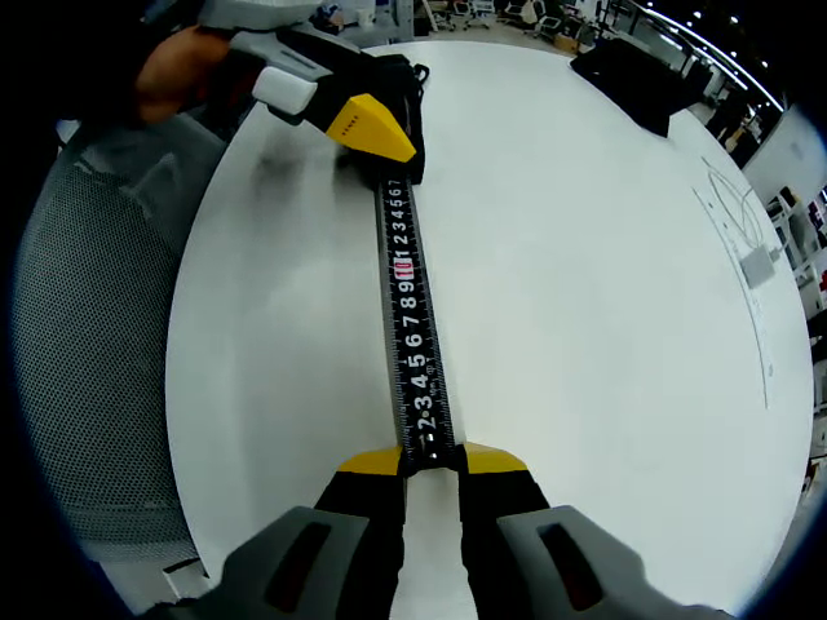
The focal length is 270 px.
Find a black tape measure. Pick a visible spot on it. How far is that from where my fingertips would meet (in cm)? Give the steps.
Where the fingertips would meet: pixel (432, 442), depth: about 12.5 cm
Black tape measure: pixel (415, 362), depth: about 12.2 cm
Forward = object depth - fingertip depth = 12.2 - 12.5 = -0.3 cm
Right of the fingertips: about -0.8 cm
Down from the fingertips: about -4.2 cm
Total distance = sqrt(forward^2 + right^2 + down^2) = sqrt((-0.3)^2 + (-0.8)^2 + (-4.2)^2) = 4.3 cm
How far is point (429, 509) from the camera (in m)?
0.11
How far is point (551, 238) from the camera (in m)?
0.16
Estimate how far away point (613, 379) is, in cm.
13.1
